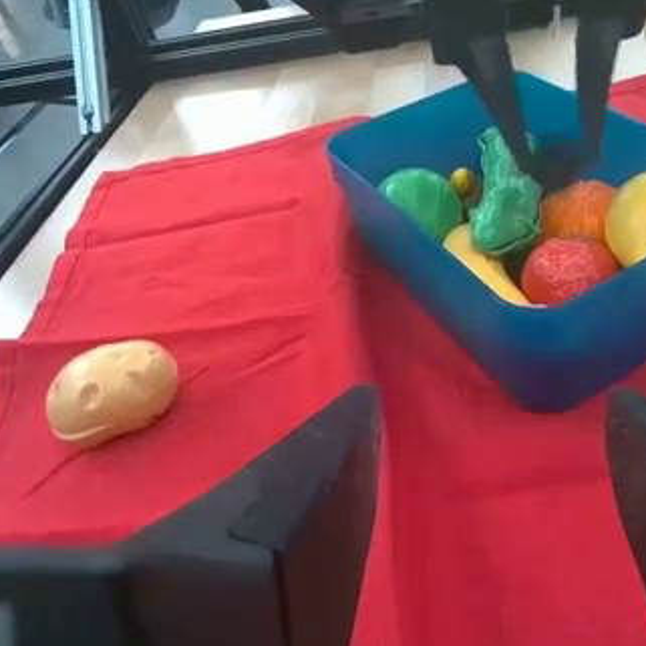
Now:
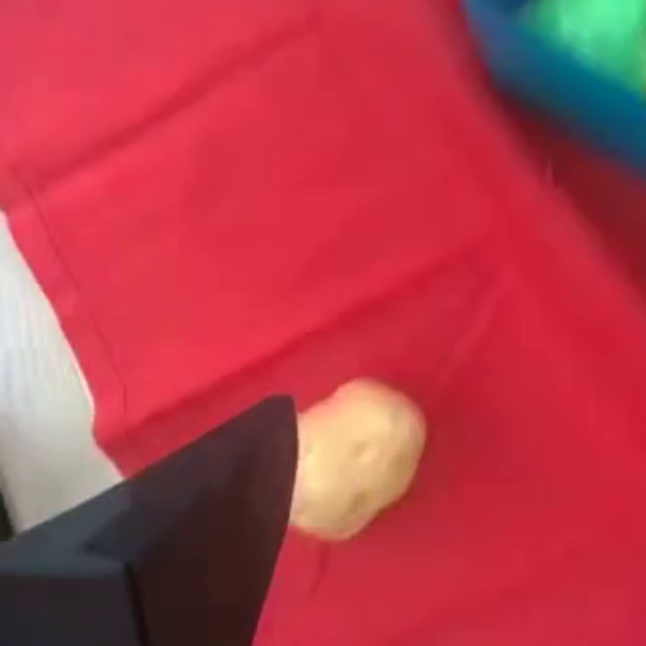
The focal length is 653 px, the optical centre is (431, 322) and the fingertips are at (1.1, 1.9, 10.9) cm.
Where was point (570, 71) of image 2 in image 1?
[389, 214]
